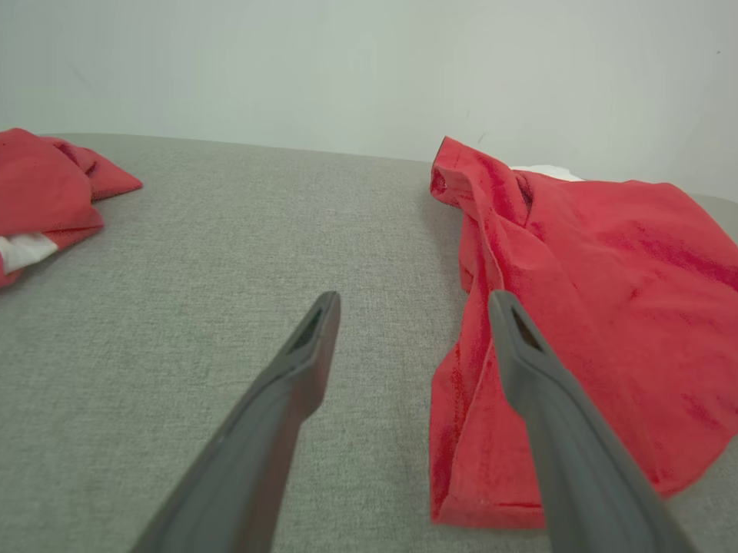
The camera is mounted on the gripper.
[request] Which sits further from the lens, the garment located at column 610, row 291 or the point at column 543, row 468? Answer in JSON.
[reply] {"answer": "garment located at column 610, row 291"}
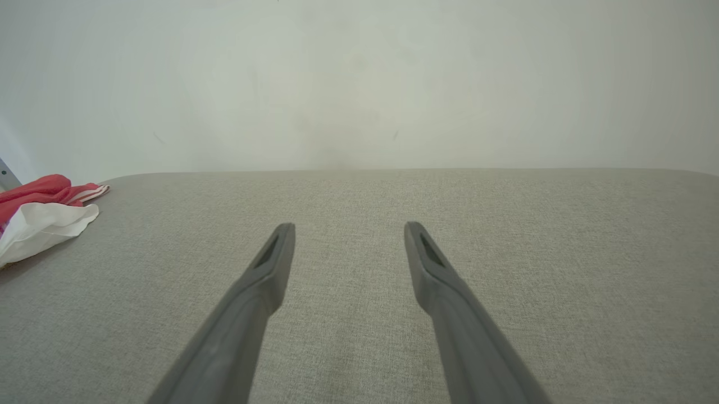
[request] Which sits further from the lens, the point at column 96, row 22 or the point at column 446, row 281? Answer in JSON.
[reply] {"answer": "point at column 96, row 22"}
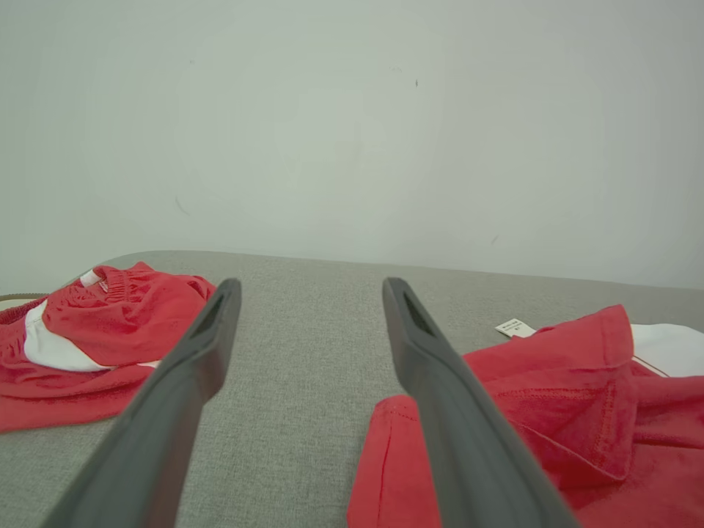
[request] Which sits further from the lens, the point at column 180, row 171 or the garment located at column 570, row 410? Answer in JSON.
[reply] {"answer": "point at column 180, row 171"}
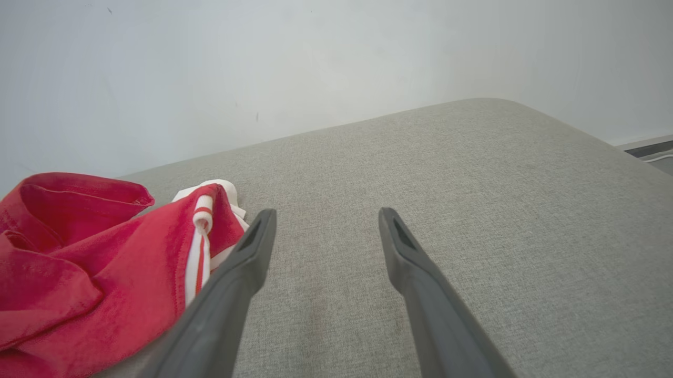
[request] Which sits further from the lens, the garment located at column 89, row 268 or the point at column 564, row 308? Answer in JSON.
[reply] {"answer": "garment located at column 89, row 268"}
